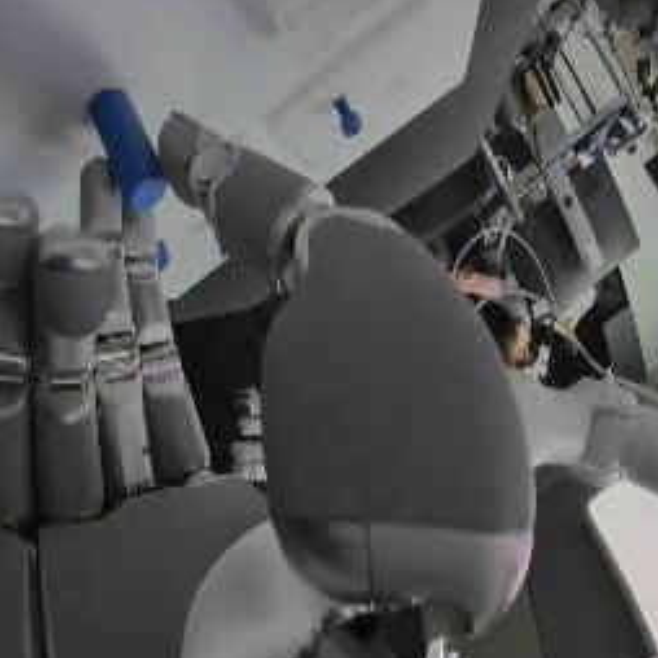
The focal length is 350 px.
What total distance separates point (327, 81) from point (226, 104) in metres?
0.06

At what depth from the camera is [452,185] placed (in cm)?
149.1

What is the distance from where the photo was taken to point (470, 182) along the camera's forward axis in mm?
1471

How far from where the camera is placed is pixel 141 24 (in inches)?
3.45

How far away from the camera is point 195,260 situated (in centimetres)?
32.7

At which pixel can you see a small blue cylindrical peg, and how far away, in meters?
[123, 148], 0.094 meters

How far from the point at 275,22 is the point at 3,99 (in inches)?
4.48

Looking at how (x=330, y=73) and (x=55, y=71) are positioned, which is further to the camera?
(x=330, y=73)

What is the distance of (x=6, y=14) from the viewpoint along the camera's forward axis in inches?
1.97

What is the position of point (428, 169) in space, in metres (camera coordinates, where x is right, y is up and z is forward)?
(0.175, 0.204, 0.563)

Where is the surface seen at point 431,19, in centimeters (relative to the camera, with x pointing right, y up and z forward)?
(7.4, 14.7, 18.4)

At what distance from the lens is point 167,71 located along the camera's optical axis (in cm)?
11.4

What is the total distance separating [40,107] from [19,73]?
0.02m

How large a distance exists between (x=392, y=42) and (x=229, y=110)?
0.10m

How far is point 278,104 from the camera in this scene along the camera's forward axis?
185 millimetres

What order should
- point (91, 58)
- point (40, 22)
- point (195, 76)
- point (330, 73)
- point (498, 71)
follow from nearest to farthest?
point (40, 22) < point (91, 58) < point (195, 76) < point (330, 73) < point (498, 71)

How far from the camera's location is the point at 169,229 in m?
0.24

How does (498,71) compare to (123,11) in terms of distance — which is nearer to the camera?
(123,11)
